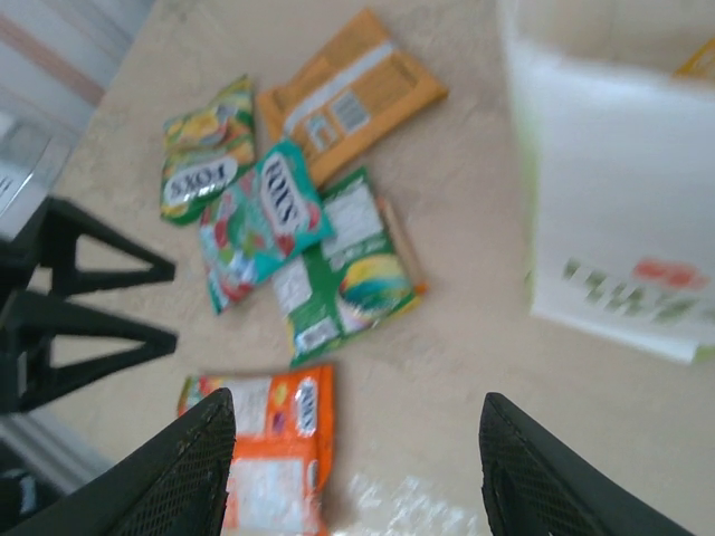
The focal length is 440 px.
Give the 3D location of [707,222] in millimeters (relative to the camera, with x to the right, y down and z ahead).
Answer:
(126, -15, 156)

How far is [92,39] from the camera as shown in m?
0.707

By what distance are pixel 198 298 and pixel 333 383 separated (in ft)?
0.629

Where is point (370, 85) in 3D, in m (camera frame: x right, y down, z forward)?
(0.016, -0.185, 0.451)

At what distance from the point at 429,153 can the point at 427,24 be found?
0.540 ft

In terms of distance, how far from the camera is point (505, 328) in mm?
353

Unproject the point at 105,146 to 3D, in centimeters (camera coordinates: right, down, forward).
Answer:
(-36.7, -17.4, 64.2)

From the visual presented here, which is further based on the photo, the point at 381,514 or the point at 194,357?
the point at 194,357

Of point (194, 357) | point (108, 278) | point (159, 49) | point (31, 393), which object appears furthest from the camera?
point (159, 49)

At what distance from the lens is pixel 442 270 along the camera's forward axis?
388mm

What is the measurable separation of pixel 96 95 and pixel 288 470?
2.295ft

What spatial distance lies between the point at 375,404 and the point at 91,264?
0.432 meters

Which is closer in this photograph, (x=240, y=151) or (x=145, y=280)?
(x=145, y=280)

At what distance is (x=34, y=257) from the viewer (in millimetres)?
228

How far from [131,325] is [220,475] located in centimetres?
16.9

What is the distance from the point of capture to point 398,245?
395mm

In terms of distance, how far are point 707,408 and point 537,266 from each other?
16.0 cm

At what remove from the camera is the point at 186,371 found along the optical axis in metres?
0.461

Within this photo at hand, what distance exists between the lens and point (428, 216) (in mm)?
410

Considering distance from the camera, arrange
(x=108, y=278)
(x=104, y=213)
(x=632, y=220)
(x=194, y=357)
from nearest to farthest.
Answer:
(x=632, y=220) → (x=108, y=278) → (x=194, y=357) → (x=104, y=213)

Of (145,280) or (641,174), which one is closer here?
(641,174)

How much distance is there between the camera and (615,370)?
1.036ft

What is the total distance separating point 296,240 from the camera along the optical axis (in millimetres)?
403
